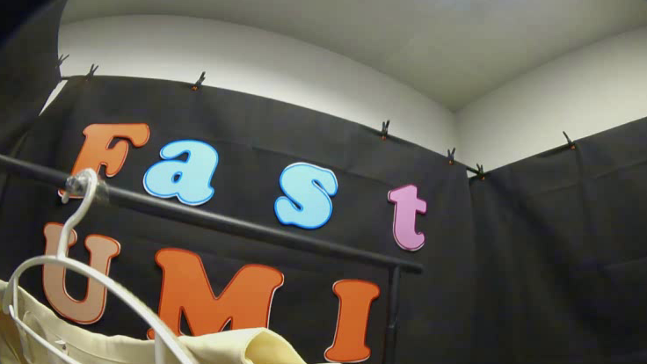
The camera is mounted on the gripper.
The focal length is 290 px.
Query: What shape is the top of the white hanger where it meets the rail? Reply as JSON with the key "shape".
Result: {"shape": "hook"}
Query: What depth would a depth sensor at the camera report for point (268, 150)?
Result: around 94.8 cm
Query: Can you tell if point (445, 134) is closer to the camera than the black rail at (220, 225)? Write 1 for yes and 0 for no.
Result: 0
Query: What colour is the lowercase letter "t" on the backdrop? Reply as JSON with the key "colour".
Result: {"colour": "pink"}
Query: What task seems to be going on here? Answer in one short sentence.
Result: A garment on a hanger seems to be being hung on or taken off a rail.
